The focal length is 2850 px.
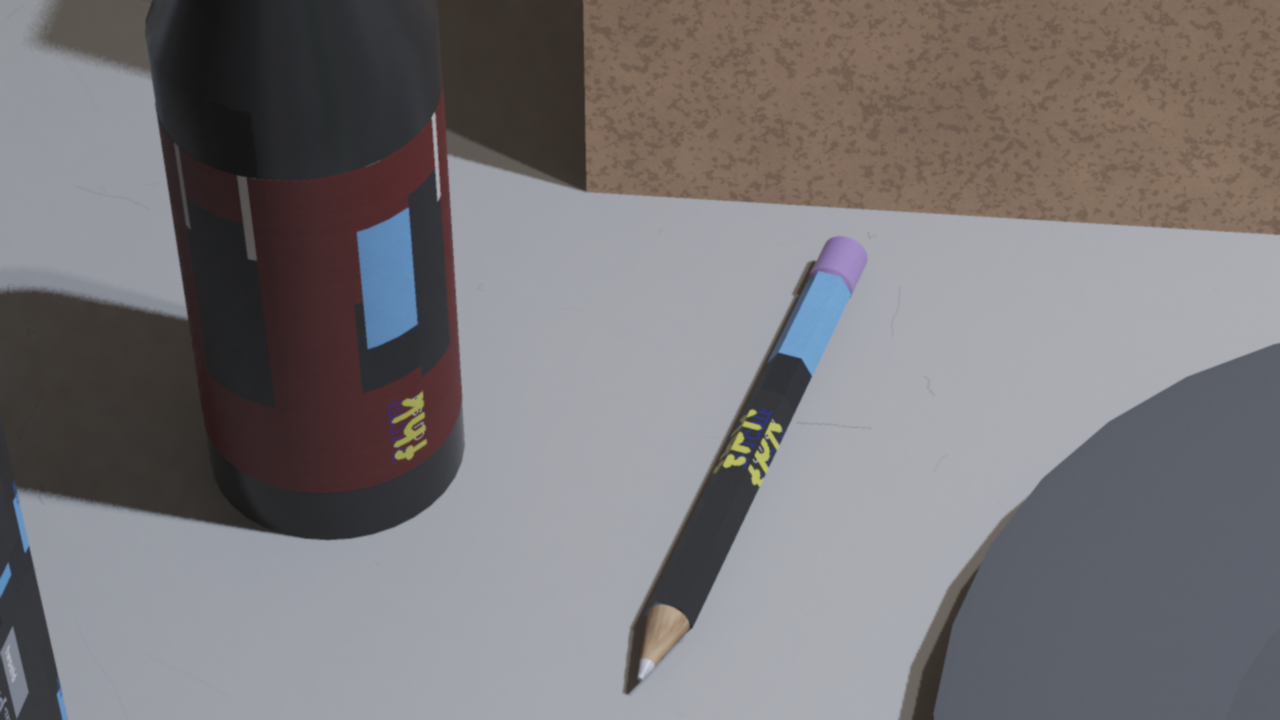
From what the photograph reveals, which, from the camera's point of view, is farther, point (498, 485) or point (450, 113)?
point (450, 113)

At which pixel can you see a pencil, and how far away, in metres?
(750, 451), 0.620 metres

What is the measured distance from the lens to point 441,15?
2.452 feet

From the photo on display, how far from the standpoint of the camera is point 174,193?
56.5 centimetres

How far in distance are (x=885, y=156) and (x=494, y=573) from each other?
14.9 centimetres

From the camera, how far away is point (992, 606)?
582 millimetres

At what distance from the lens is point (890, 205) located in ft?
2.27

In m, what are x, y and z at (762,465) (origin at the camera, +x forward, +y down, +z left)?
(0.621, 0.023, -0.027)

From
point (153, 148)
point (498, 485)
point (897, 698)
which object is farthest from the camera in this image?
point (153, 148)

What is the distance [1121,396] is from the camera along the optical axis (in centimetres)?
64.6

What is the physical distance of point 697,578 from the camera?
59.4 cm

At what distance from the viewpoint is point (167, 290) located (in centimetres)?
67.2

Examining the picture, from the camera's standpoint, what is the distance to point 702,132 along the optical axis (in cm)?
68.0

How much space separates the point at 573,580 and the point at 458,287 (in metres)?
0.10

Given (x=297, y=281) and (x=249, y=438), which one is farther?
(x=249, y=438)

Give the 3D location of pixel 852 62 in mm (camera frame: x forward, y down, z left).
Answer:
(661, -69, -49)

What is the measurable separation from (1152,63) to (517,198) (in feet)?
0.51

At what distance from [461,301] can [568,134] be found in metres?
0.07
